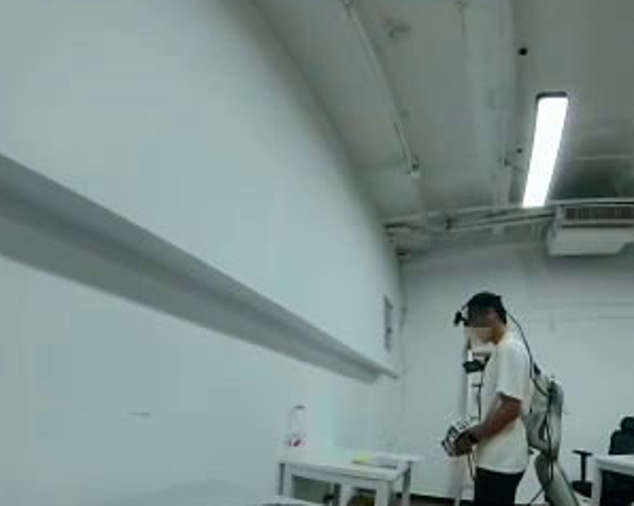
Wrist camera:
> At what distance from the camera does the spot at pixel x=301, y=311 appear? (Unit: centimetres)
Depth: 154.8 centimetres.
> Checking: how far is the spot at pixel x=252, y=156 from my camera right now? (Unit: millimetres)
Its depth is about 1393 millimetres.
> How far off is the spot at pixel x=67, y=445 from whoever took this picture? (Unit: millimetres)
Around 541 millimetres.
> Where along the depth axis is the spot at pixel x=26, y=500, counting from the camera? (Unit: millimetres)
The camera is 396 millimetres from the spot at pixel x=26, y=500.
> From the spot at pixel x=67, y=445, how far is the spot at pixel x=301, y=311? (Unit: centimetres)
Looks like 115.1 centimetres.
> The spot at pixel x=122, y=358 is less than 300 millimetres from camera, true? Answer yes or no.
no
